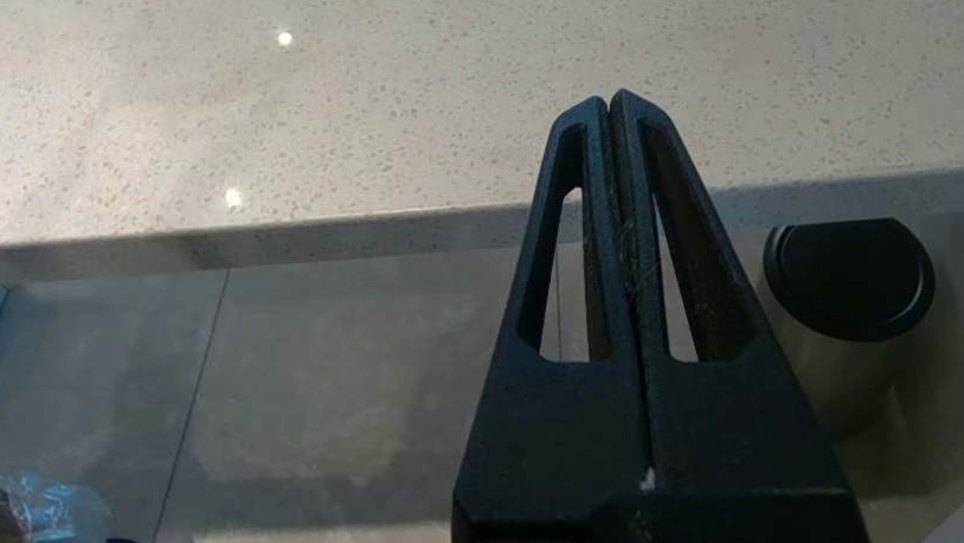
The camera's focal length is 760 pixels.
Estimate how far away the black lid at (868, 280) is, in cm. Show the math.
Physical span ≈ 19.3 cm
Opposite edges: (770, 288), (933, 275)
Span in pixels = √((933 − 770)² + (288 − 275)²) = 164 px
Depth = focal length × physical span ÷ span in pixels = 760 × 19.3 ÷ 164 = 89.4 cm
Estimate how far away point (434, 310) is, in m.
1.257
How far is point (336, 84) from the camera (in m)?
0.446
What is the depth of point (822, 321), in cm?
88.0
